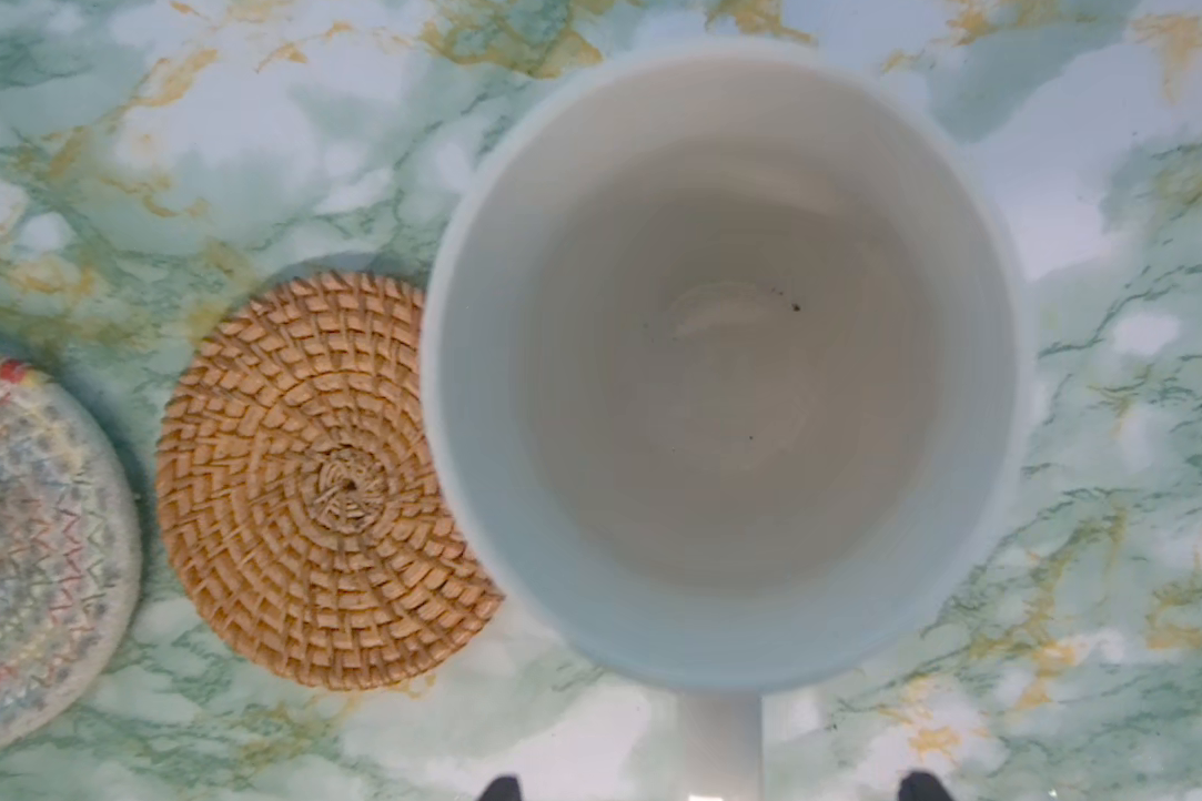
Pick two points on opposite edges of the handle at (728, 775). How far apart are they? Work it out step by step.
True size ≈ 2.4 cm
Endpoints: (677, 776), (762, 775)
Apparent size = √((762 − 677)² + (776 − 775)²) = 85 px
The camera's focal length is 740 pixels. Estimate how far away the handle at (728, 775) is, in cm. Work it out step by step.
Distance from the camera = focal length × true size ÷ apparent size = 740 × 2.4 ÷ 85 = 20.9 cm
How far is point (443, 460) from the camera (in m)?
0.099
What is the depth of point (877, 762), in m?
0.206
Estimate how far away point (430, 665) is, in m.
0.203
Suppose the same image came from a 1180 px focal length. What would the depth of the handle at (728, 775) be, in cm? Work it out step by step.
Distance from the camera = focal length × true size ÷ apparent size = 1180 × 2.4 ÷ 85 = 33.3 cm
